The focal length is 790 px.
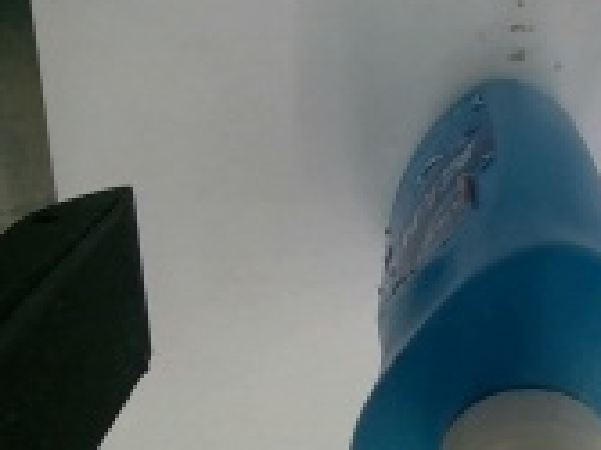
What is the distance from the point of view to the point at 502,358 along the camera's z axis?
5.51 inches

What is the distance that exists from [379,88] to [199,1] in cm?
7.5

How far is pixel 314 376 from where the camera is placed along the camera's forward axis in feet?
1.147

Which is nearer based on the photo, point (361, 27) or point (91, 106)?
point (361, 27)

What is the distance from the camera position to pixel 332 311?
0.336 metres

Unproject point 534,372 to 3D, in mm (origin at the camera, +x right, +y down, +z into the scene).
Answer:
(42, 26, 136)

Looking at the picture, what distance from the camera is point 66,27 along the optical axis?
31.0cm

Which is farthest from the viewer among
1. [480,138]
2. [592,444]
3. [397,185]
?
[397,185]

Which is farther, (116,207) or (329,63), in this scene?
(329,63)

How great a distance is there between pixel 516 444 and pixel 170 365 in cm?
25.4

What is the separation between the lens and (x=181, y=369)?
36.0 cm

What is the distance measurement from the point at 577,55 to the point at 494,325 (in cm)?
17.1

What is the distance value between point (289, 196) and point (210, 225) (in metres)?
0.036

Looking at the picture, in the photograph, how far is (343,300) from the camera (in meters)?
0.333

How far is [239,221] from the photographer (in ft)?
1.076

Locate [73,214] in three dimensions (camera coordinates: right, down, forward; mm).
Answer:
(-25, -1, 93)

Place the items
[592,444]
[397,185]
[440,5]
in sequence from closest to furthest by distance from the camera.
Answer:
[592,444] → [440,5] → [397,185]

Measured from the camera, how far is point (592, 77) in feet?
0.916

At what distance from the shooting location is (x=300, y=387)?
1.158 feet

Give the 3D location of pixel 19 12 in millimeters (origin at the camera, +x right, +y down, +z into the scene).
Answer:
(-159, -123, 470)

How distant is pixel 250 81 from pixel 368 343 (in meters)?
0.122

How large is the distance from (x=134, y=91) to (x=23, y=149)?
15.3 cm
